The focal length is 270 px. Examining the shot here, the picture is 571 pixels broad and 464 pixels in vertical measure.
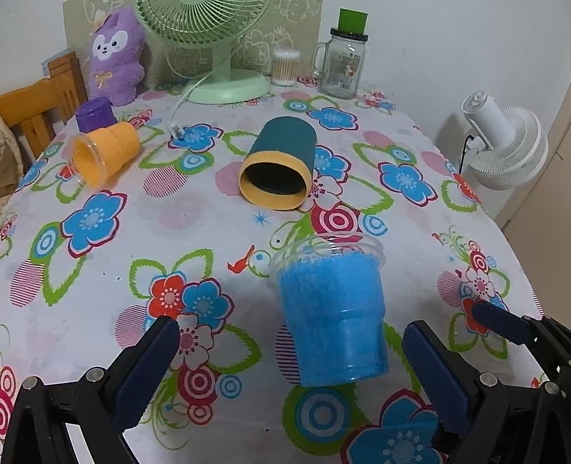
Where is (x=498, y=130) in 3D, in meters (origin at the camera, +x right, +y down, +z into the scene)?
(0.548, -0.270, 0.496)

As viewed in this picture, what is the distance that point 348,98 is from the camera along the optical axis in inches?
18.79

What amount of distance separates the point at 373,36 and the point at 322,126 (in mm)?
357

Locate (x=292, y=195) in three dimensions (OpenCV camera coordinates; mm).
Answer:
(7, -37, 267)

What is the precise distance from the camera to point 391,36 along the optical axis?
0.488 metres

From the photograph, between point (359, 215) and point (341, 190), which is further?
point (341, 190)

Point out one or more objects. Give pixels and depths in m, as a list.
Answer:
- orange cup (105, 151): 0.234 m
- white fan (505, 140): 0.504 m
- flowered tablecloth (111, 267): 0.201 m
- purple cup (94, 112): 0.255 m

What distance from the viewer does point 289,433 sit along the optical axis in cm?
13.4

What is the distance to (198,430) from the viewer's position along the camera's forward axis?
129mm

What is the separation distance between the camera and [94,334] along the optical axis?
160 millimetres

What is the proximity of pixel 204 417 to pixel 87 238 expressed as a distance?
20.3 centimetres

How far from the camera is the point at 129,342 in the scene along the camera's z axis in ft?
0.530

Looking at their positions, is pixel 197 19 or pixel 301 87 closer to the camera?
pixel 197 19

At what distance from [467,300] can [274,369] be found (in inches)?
7.28

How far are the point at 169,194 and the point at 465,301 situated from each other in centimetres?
31.4

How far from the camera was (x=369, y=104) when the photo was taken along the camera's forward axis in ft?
1.573

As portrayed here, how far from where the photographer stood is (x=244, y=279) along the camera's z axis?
0.206 metres
